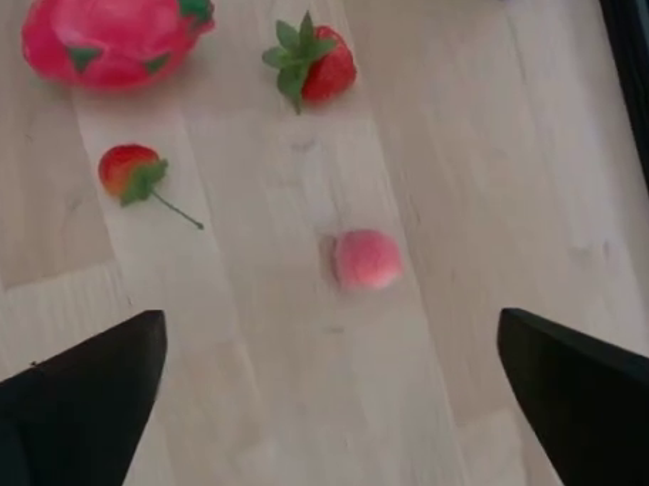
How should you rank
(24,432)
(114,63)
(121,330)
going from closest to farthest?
(24,432) → (121,330) → (114,63)

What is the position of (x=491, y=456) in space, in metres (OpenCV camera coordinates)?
(0.088, 0.114, 0.249)

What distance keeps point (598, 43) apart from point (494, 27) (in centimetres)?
6.9

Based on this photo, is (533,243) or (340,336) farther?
(533,243)

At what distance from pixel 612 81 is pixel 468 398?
20.4cm

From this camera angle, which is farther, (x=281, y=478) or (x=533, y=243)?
(x=533, y=243)

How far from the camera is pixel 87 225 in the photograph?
19.9 cm

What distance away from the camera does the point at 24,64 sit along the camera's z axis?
195 millimetres

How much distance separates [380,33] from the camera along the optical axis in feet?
0.806

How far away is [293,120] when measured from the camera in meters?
0.230

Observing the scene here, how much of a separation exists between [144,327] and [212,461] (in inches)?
5.74

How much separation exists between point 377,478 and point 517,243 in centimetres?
14.5

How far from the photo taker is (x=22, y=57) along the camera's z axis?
0.639ft

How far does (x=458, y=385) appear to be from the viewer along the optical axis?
0.247m

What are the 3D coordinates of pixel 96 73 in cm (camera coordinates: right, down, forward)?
(-8.9, -6.7, 17.3)

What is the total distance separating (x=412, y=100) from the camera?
0.248 meters

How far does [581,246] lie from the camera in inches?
10.76
